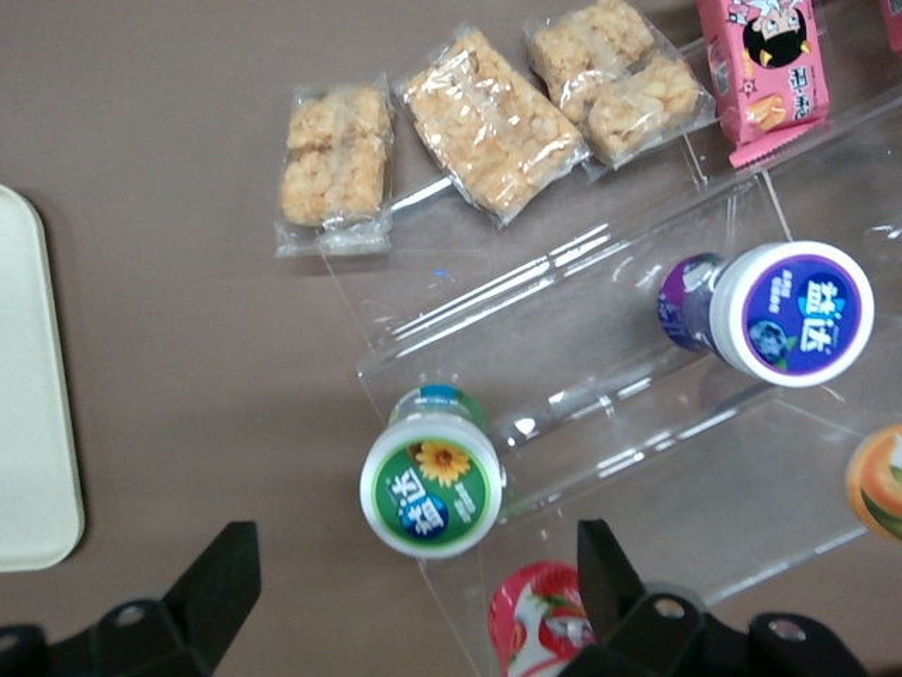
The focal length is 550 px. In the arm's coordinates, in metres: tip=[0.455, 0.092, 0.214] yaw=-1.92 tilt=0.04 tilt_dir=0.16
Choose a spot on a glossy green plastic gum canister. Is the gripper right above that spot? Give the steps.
Glossy green plastic gum canister: pixel (431, 487)
Going straight down, the gripper lands at: (434, 468)
Error right in the picture ≈ -0.002 m
Error up in the picture ≈ -0.007 m
Picture right, in the arm's axes = (cos(yaw), sin(yaw)) = (cos(-1.92), sin(-1.92)) = (-0.342, -0.940)
Picture up, in the arm's axes = (-sin(yaw), cos(yaw)) = (0.940, -0.342)
Move = error right × picture right + error up × picture up = -0.002 × (-0.342, -0.940) + (-0.007) × (0.940, -0.342) = (-0.006, 0.004) m
New position = tip + move = (0.455, 0.092) + (-0.006, 0.004) = (0.449, 0.096) m
Length of the move = √((-0.006)² + 0.004²) = 0.007 m
Lined up (within 0.02 m)? 0.007 < 0.02, so yes
